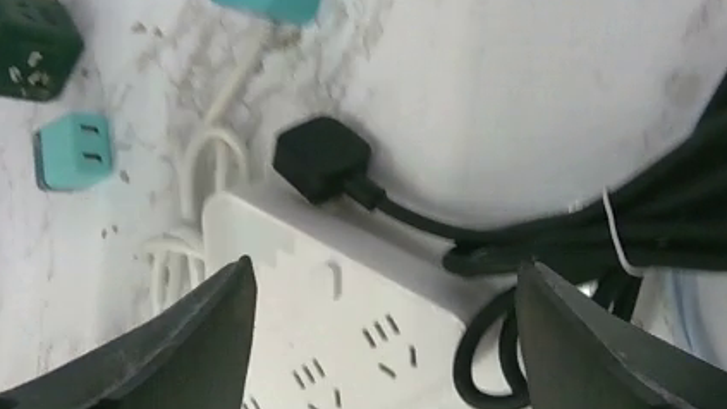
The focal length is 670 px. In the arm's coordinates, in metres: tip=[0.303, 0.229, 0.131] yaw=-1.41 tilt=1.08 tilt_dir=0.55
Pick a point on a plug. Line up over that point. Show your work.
Plug: pixel (322, 157)
Going straight down, the gripper lands at: (579, 265)
Gap right in the picture: about -0.101 m
Gap up in the picture: about 0.046 m
Picture right, in the arm's axes = (cos(yaw), sin(yaw)) = (cos(-1.41), sin(-1.41)) = (0.160, -0.987)
Picture up, in the arm's axes = (-sin(yaw), cos(yaw)) = (0.987, 0.160)
Move = gap right * picture right + gap up * picture up = -0.101 * (0.160, -0.987) + 0.046 * (0.987, 0.160) = (0.029, 0.107) m
Target = tip + move = (0.303, 0.229) + (0.029, 0.107) = (0.332, 0.336) m
Distance to move = sqrt(0.029^2 + 0.107^2) = 0.111 m
Lined up before the move (within 0.02 m)? 0.111 >= 0.02, so no
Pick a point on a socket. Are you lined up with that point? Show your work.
Socket: pixel (360, 317)
Going straight down, the gripper lands at: (579, 265)
Gap right in the picture: about -0.075 m
Gap up in the picture: about -0.019 m
Picture right, in the arm's axes = (cos(yaw), sin(yaw)) = (cos(-1.41), sin(-1.41)) = (0.160, -0.987)
Picture up, in the arm's axes = (-sin(yaw), cos(yaw)) = (0.987, 0.160)
Move = gap right * picture right + gap up * picture up = -0.075 * (0.160, -0.987) + (-0.019) * (0.987, 0.160) = (-0.031, 0.071) m
Target = tip + move = (0.303, 0.229) + (-0.031, 0.071) = (0.272, 0.300) m
Distance to move = sqrt((-0.031)^2 + 0.071^2) = 0.077 m
Lined up (within 0.02 m)? 0.077 >= 0.02, so no
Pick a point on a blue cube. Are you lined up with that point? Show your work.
Blue cube: pixel (74, 158)
Going straight down, the gripper lands at: (579, 265)
Gap right in the picture: about -0.301 m
Gap up in the picture: about 0.062 m
Picture right, in the arm's axes = (cos(yaw), sin(yaw)) = (cos(-1.41), sin(-1.41)) = (0.160, -0.987)
Picture up, in the arm's axes = (-sin(yaw), cos(yaw)) = (0.987, 0.160)
Move = gap right * picture right + gap up * picture up = -0.301 * (0.160, -0.987) + 0.062 * (0.987, 0.160) = (0.013, 0.307) m
Target = tip + move = (0.303, 0.229) + (0.013, 0.307) = (0.316, 0.536) m
Distance to move = sqrt(0.013^2 + 0.307^2) = 0.307 m
Lined up (within 0.02 m)? 0.307 >= 0.02, so no
